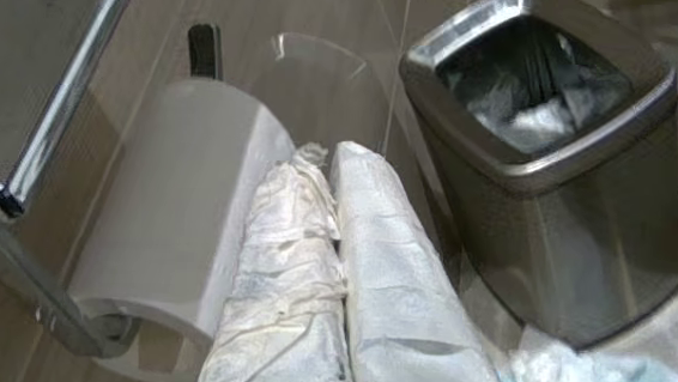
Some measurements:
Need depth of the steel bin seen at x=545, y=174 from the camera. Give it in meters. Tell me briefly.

The depth is 0.671 m.

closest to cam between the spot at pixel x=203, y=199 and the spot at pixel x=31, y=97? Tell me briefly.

I'd say the spot at pixel x=31, y=97.

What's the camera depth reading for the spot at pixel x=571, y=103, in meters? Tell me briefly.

It's roughly 0.848 m from the lens.

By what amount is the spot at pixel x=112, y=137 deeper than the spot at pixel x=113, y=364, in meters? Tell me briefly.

0.067 m, approximately.

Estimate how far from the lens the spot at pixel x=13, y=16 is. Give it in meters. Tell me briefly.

Roughly 0.199 m from the viewpoint.

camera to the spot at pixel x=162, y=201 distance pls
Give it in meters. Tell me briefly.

I'd estimate 0.272 m.

